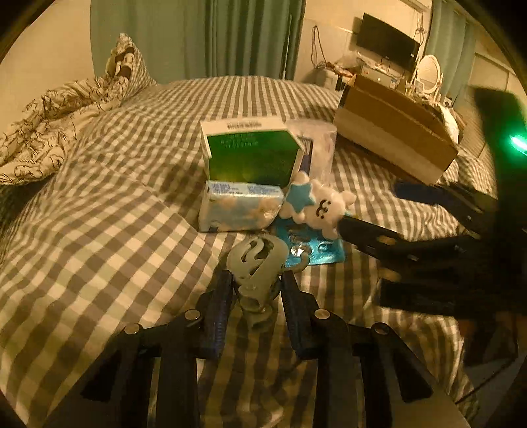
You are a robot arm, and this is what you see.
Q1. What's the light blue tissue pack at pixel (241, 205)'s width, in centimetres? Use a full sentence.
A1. The real-world width of the light blue tissue pack at pixel (241, 205) is close to 4.5 cm.

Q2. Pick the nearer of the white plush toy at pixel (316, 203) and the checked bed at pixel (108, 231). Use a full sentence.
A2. Of the white plush toy at pixel (316, 203) and the checked bed at pixel (108, 231), the camera is closer to the checked bed.

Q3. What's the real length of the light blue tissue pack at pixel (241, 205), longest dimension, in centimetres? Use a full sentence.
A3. The longest side of the light blue tissue pack at pixel (241, 205) is approximately 7.1 cm.

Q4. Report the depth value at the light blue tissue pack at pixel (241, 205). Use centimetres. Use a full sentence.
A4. Relative to the camera, the light blue tissue pack at pixel (241, 205) sits at a depth of 17.1 cm.

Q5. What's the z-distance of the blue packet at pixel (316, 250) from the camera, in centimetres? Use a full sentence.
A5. The blue packet at pixel (316, 250) is at a depth of 19.7 cm.

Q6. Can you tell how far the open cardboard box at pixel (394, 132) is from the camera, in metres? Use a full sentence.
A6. The open cardboard box at pixel (394, 132) sits 0.231 m from the camera.

